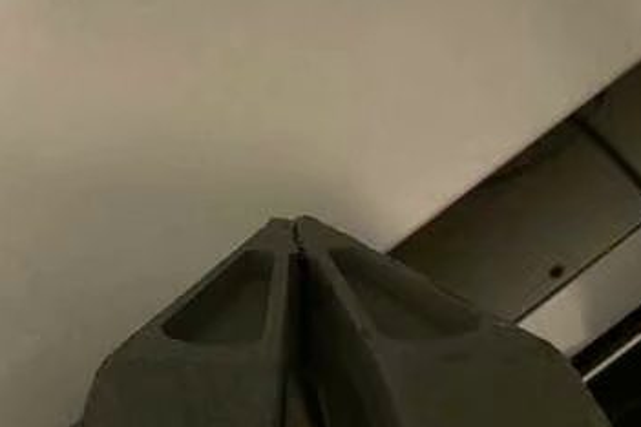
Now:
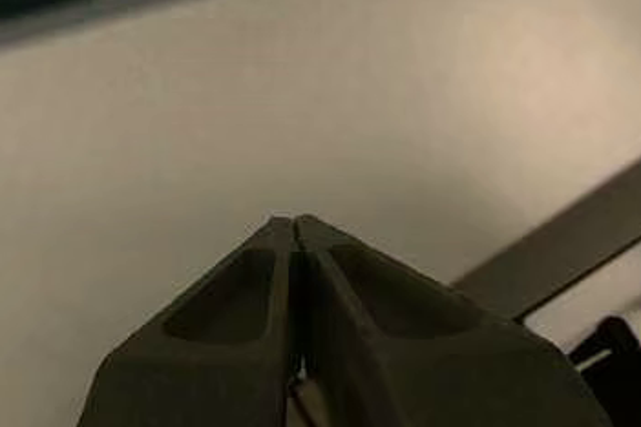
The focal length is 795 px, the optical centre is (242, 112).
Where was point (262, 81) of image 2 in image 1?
[195, 71]
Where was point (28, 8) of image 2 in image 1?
out of view
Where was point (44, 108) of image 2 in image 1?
[33, 75]
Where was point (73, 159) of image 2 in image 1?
[49, 122]
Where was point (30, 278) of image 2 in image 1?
out of view
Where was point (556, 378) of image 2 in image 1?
on the gripper
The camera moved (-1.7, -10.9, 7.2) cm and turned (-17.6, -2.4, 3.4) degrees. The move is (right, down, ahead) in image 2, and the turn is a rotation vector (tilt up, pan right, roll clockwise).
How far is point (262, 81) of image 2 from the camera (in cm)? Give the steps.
Same point in image 1: (195, 71)
Lens distortion: small
With the camera's turn undone = (195, 71) rotated by (17.6, 2.4, -3.4) degrees = (216, -184)
Disparity in y = -184 - 81 = -265 px
Pixels from centre = -184 - 112 = -296 px
Depth = (focal length × move down - pixels from centre × move ahead) / disparity = (795 × (-10.9) - (-296) × 7.2) / (-265) = (-8665.5 - (-2131.2)) / (-265) = -6534.3 / (-265) = 24.7 cm
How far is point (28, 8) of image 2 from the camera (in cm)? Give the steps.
Same point in image 1: out of view, so can't triangulate
Estimated depth ≈ 12.5 cm
